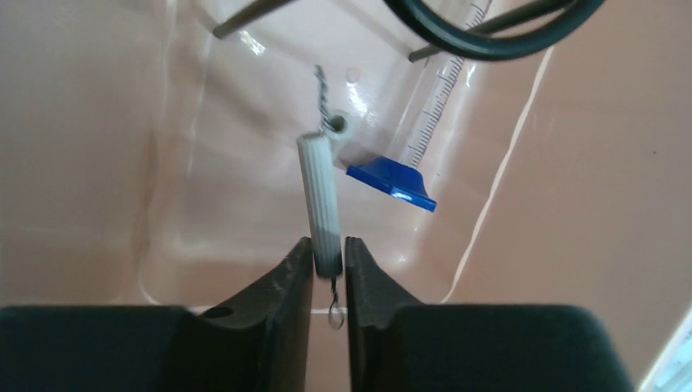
1. If the blue-capped graduated tube at x=392, y=180 and the white ribbed brush at x=321, y=188 swapped places, would the blue-capped graduated tube at x=392, y=180 end up farther from the camera than it is now?
A. no
B. yes
A.
2. Would it be accurate to say the white ribbed brush at x=321, y=188 is farther from the camera than the blue-capped graduated tube at x=392, y=180?
A. yes
B. no
B.
